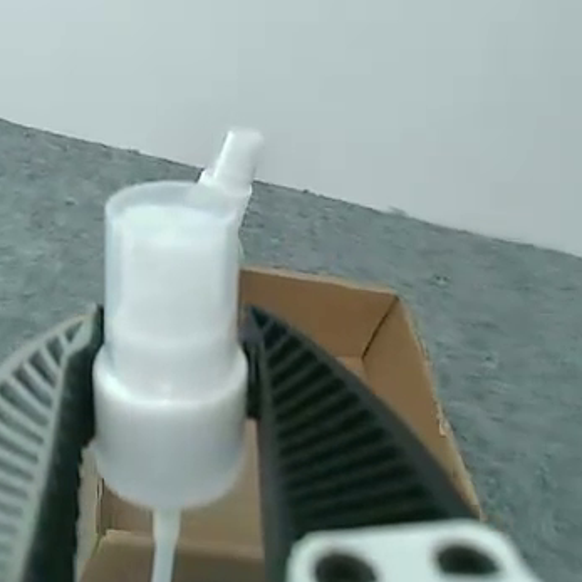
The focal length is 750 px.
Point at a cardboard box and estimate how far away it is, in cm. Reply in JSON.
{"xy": [358, 322], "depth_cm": 40.9}
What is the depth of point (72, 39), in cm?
47.9
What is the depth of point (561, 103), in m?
0.50
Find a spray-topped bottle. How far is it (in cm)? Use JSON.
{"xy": [171, 369], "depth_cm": 11.2}
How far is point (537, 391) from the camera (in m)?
0.45
